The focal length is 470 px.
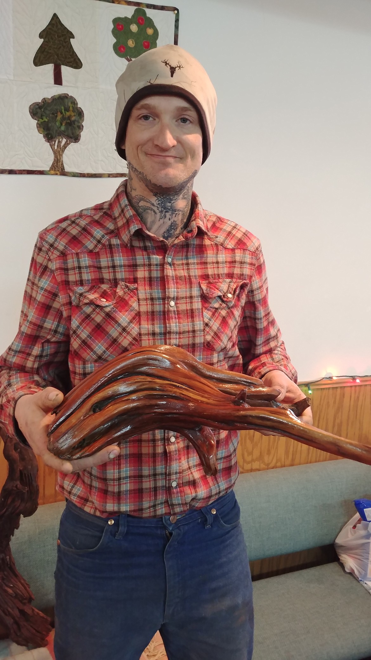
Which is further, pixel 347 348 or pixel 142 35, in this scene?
pixel 347 348

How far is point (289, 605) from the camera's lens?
1734 mm

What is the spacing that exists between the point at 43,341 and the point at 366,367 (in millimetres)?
1745

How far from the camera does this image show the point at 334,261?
6.90 feet

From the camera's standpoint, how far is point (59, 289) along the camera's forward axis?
35.4 inches

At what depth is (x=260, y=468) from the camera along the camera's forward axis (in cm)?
209

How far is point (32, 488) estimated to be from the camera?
1419 millimetres

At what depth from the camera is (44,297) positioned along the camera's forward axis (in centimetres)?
90

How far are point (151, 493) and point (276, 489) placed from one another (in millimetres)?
1173

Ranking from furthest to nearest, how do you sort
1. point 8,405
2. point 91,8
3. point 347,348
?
point 347,348 > point 91,8 > point 8,405

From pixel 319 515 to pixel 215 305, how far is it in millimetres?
1407

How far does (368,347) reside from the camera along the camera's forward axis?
2234 millimetres

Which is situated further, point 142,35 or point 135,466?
point 142,35

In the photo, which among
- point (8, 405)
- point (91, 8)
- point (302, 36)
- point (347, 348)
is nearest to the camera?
point (8, 405)

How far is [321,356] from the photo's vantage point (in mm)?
2137

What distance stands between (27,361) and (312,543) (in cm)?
159

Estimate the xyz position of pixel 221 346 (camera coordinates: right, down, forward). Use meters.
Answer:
(0.07, 0.03, 0.96)

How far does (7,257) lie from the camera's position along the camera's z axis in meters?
1.58

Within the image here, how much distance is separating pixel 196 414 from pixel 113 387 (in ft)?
0.45

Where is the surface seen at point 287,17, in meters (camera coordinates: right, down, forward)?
(0.39, -1.20, 1.81)

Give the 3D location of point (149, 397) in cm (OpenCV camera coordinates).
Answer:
(-6, 11, 75)

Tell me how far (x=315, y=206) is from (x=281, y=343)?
1143mm

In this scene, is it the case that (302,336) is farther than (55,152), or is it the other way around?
(302,336)
